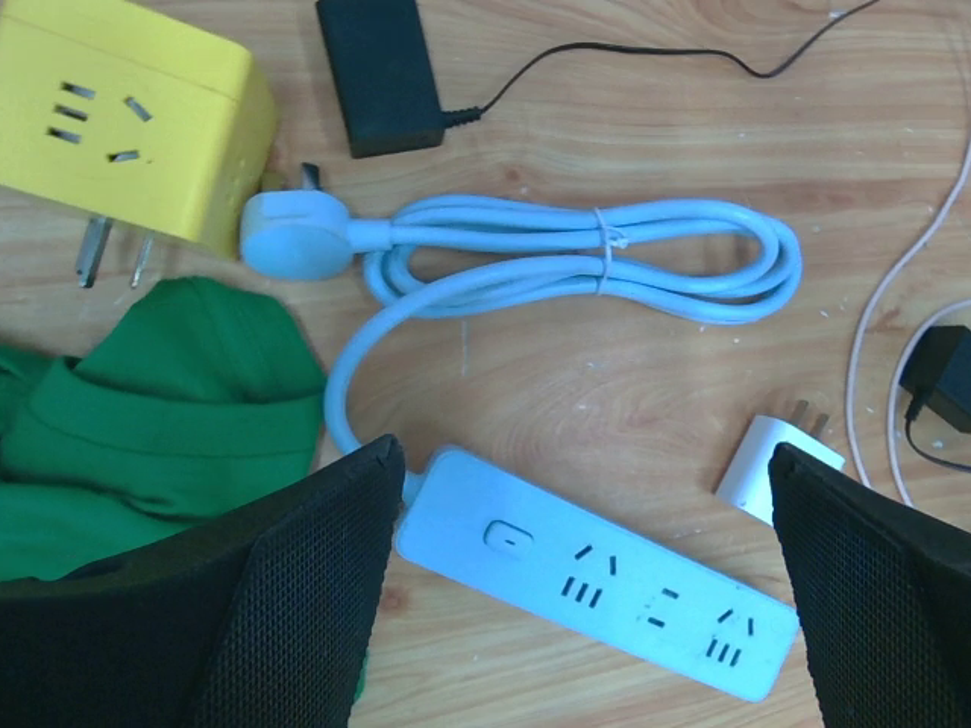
- Seen from behind a backlit sign showing this photo, does the yellow cube adapter appear to the right or left of the plug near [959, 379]? Return JSON.
- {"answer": "right"}
- Exchanging the plug with the yellow cube adapter, does the plug travel toward the image's left or right side? Return JSON.
- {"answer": "left"}
- If the green cloth near [97, 451] were pushed sideways toward the image's middle, would it go right or left? Return JSON.
- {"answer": "right"}
